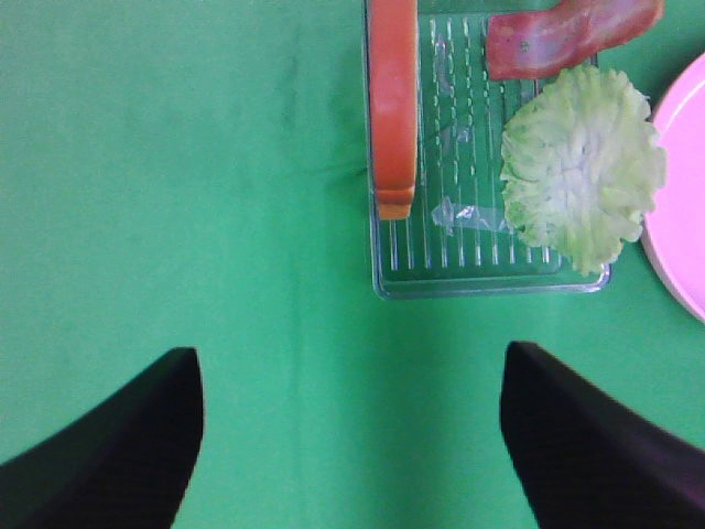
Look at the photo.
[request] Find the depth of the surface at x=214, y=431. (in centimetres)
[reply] 34.4 cm
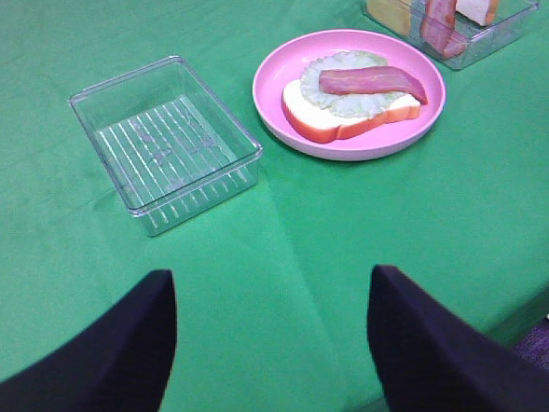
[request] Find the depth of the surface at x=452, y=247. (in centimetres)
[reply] 41.4 cm
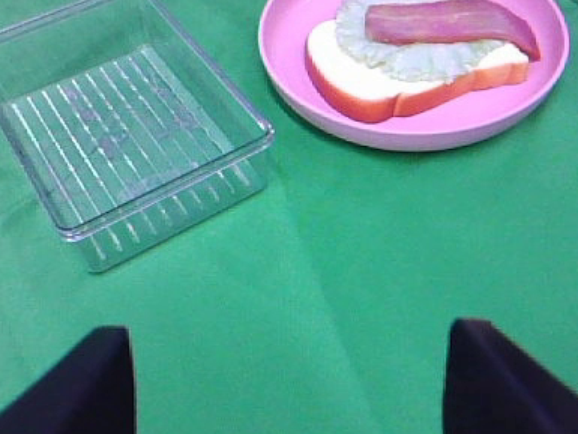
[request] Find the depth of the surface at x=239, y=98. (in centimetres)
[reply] 44.8 cm
